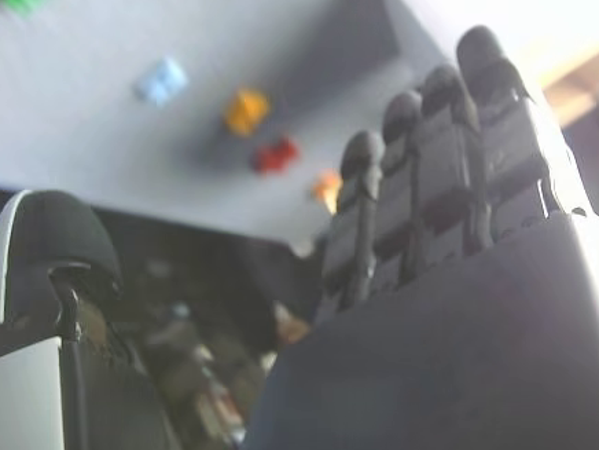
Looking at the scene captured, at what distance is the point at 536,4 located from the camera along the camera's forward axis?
0.296 metres

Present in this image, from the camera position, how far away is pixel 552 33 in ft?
0.952

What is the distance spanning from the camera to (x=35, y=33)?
0.295 m

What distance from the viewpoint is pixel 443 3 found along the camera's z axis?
32.1 centimetres

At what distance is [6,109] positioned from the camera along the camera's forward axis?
13.21 inches

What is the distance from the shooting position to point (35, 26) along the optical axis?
290 mm
